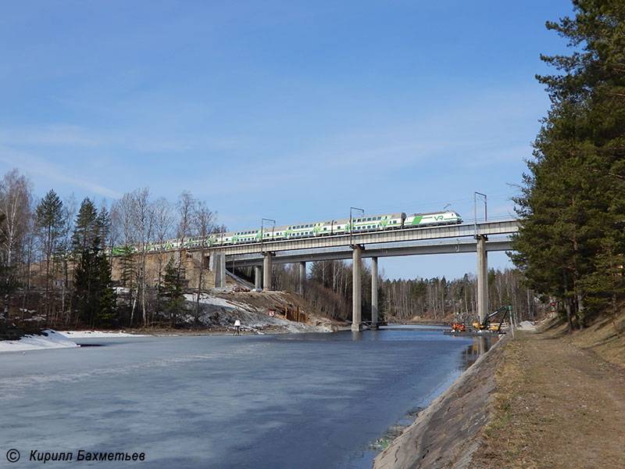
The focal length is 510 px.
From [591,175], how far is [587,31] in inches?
250

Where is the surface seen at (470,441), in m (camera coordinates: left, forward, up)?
(-2.36, 7.60, -3.09)

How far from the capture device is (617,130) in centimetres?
2370

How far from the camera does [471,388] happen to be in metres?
14.9

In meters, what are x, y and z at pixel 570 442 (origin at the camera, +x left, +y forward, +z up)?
(-3.66, 7.22, -2.94)

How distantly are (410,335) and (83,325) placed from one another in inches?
1731

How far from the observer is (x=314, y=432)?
1150 cm

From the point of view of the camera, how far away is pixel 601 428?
315 inches

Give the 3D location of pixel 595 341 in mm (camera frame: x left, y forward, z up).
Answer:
(-13939, 25031, -5287)

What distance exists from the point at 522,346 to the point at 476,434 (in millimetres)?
20553

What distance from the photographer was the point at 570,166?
25.3 m

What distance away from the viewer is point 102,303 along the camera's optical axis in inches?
2226

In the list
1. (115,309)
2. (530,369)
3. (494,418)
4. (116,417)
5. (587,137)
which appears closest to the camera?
(494,418)

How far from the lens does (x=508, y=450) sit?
6.77m

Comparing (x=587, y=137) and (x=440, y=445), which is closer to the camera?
(x=440, y=445)

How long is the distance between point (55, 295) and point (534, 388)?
5957 centimetres

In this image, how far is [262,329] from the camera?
6831 centimetres

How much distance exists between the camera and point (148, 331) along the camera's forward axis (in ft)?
186

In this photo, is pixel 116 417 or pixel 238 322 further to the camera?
pixel 238 322

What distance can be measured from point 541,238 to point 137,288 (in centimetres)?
4754

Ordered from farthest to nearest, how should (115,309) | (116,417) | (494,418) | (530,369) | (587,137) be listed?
(115,309), (587,137), (530,369), (116,417), (494,418)

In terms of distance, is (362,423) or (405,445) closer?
(405,445)

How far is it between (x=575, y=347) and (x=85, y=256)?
50.4 m
